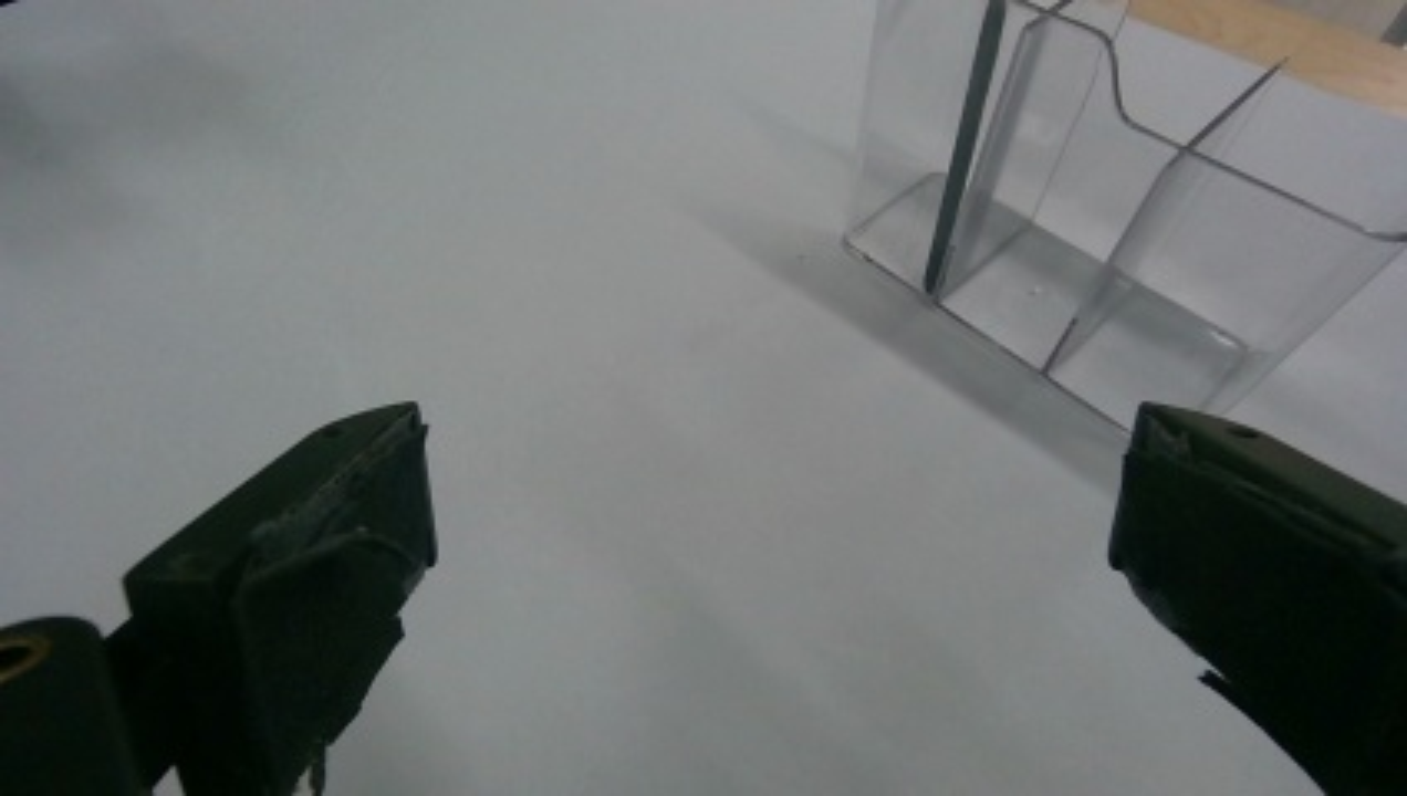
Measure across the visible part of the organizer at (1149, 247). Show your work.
Actual size ~ 12.2 cm
Edges: (867, 119), (1346, 298)
Size in the image = sqrt((1346 - 867)**2 + (298 - 119)**2) = 511 px
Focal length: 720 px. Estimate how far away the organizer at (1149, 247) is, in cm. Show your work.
Depth = focal length * actual size / size in the image = 720 * 12.2 / 511 = 17.2 cm
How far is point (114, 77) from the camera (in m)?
0.336
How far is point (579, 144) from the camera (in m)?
0.298
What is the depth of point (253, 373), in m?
0.237
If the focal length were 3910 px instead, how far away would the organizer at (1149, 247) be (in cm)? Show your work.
Depth = focal length * actual size / size in the image = 3910 * 12.2 / 511 = 93.4 cm
